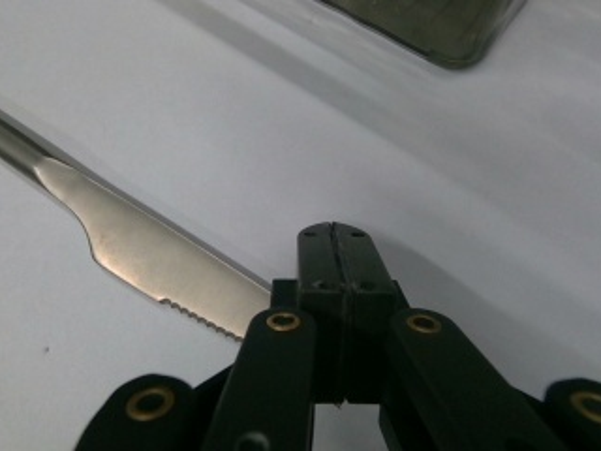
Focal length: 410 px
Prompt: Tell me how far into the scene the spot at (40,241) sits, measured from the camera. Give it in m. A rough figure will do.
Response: 0.13 m

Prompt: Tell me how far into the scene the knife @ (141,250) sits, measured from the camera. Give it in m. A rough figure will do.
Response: 0.12 m

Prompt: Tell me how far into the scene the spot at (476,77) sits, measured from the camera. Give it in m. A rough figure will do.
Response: 0.13 m

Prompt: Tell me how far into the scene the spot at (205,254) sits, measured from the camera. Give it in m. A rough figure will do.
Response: 0.12 m

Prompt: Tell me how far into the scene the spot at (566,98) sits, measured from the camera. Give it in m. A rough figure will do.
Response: 0.12 m

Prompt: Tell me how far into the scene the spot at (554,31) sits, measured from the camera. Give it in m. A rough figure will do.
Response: 0.13 m

